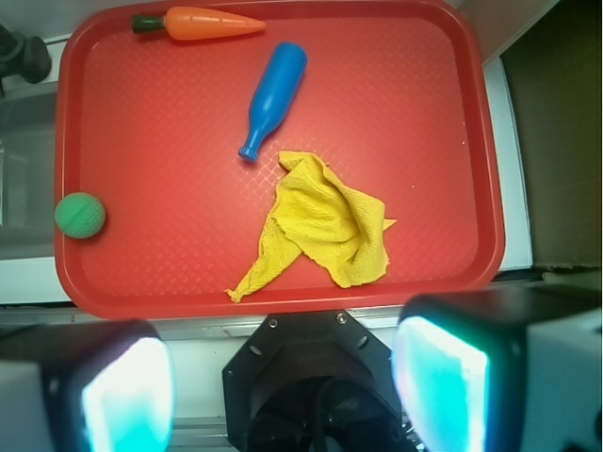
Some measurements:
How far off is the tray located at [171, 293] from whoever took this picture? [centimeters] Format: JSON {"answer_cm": 29}
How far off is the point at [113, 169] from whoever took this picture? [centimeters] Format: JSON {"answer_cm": 29}
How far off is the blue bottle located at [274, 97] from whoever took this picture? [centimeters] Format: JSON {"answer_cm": 27}
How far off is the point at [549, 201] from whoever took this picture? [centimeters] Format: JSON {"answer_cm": 28}
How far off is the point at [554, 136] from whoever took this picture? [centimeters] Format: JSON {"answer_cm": 27}
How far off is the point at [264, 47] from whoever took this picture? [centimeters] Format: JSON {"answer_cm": 30}
